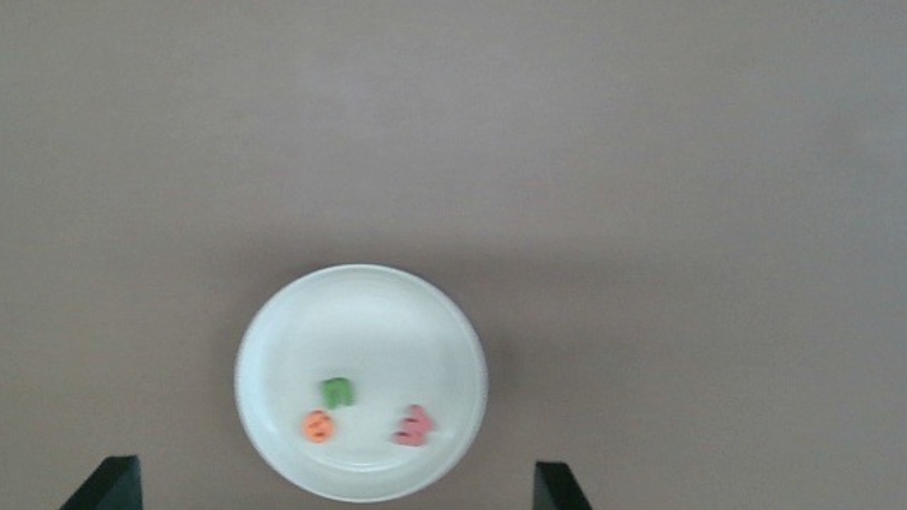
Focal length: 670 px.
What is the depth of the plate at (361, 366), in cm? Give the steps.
Real size ≈ 20.1 cm
Edge pixels: (236, 383), (485, 383)
Apparent size = 485 − 236 = 249 px
Depth = focal length × real size / apparent size = 670 × 20.1 / 249 = 54.1 cm
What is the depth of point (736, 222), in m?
0.535
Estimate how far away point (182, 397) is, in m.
0.565
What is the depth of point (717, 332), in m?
0.545
